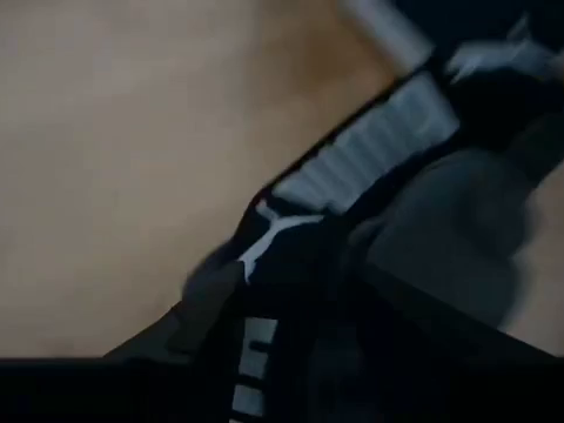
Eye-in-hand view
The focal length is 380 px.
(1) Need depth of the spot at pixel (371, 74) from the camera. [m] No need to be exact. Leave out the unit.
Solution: 0.23
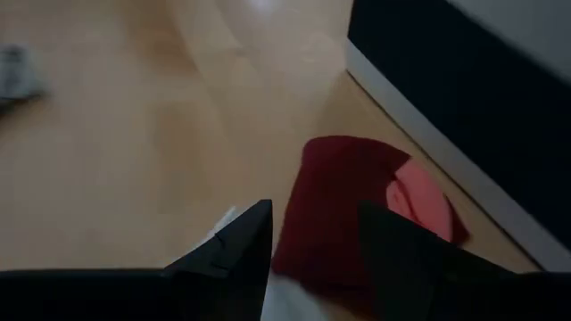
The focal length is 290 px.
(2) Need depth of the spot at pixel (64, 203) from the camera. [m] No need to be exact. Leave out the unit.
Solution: 0.15
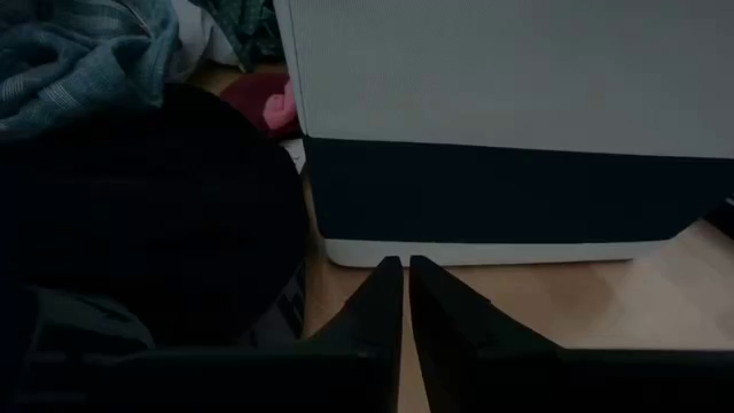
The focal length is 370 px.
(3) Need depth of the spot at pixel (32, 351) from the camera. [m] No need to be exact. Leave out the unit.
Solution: 0.09
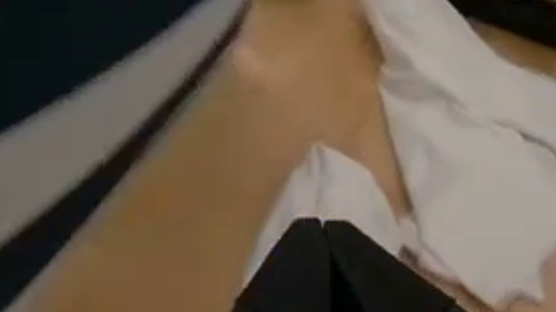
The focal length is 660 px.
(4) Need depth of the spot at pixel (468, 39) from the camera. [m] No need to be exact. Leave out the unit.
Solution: 0.56
